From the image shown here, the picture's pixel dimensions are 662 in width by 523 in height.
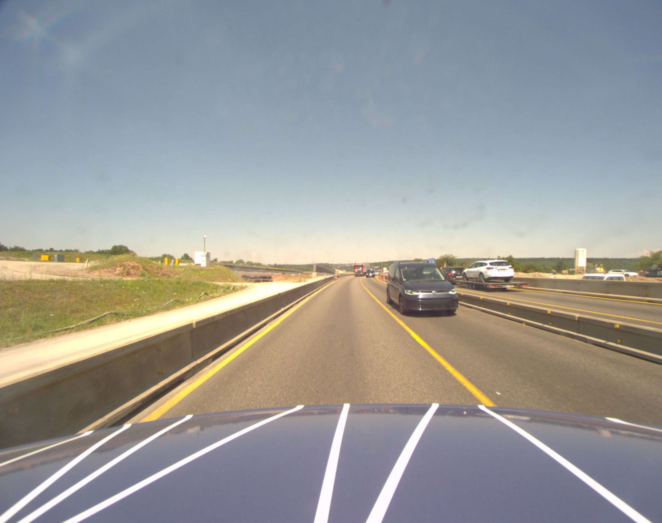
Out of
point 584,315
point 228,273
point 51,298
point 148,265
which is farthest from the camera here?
point 228,273

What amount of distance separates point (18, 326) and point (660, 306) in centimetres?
2379

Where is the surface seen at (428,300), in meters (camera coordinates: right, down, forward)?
(3.50, 1.38, 9.05)

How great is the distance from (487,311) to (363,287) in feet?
53.6

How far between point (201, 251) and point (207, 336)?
65.2 meters

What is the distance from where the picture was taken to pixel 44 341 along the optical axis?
8.22 m

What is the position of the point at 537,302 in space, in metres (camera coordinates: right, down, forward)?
(9.30, 1.84, 11.12)

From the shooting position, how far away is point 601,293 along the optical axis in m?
11.3

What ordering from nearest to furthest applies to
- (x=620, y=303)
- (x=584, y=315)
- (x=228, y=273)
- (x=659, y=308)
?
1. (x=584, y=315)
2. (x=659, y=308)
3. (x=620, y=303)
4. (x=228, y=273)

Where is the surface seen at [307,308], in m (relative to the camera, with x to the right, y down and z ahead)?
(-1.04, 2.15, 11.96)

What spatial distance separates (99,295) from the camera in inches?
610

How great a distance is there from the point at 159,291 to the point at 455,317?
67.8 ft

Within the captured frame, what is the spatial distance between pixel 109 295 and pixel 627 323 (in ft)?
75.6

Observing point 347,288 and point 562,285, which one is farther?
point 347,288

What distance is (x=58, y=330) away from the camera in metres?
9.10

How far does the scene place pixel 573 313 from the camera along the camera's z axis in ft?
27.6

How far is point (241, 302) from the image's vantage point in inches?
611

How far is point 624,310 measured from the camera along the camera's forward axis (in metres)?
8.52

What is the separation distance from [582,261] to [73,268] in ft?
356

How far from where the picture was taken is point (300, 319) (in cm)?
931

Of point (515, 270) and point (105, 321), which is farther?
point (515, 270)

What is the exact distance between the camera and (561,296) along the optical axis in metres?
13.1

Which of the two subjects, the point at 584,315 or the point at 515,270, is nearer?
the point at 584,315
